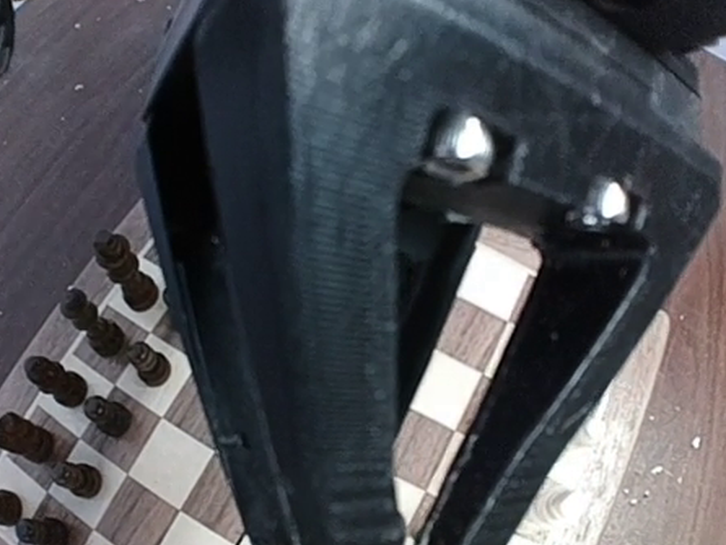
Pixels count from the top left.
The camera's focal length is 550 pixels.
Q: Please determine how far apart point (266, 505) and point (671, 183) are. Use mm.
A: Approx. 75 millimetres
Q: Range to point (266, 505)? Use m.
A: Approx. 0.082 metres
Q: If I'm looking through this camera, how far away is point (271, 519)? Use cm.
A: Approx. 8.2 centimetres
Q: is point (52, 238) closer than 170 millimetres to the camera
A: No
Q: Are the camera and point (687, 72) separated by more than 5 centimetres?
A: Yes
